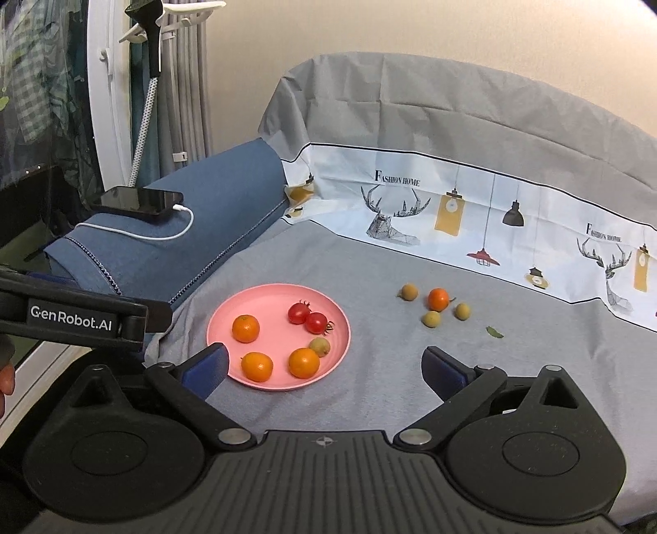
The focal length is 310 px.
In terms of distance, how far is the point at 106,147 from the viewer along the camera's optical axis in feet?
2.912

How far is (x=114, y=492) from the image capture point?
0.108 ft

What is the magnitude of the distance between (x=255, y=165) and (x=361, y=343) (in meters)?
0.465

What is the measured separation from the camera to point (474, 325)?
1.553ft

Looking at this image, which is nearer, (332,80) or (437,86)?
(437,86)

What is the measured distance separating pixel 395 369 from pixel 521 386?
1.114 feet

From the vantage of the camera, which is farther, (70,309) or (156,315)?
(156,315)

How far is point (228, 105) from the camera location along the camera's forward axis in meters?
1.011

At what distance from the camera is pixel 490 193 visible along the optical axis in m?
0.677

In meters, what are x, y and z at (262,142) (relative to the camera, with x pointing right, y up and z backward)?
(-0.171, 0.358, -0.767)

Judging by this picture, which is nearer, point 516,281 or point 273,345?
point 273,345

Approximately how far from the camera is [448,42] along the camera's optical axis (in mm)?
644

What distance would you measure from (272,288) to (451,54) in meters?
0.809

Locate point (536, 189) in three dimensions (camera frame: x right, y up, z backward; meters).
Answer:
(0.535, 0.220, -0.628)

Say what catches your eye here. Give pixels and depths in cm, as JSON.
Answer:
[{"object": "pink plate", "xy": [279, 296], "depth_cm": 49.6}, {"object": "gray cloth", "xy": [390, 370], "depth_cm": 40.0}, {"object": "tiny green leaf", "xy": [494, 332], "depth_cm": 45.6}]

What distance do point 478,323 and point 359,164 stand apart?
503 millimetres

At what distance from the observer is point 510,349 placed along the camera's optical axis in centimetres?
42.3

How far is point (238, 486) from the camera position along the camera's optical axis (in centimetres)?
4.2
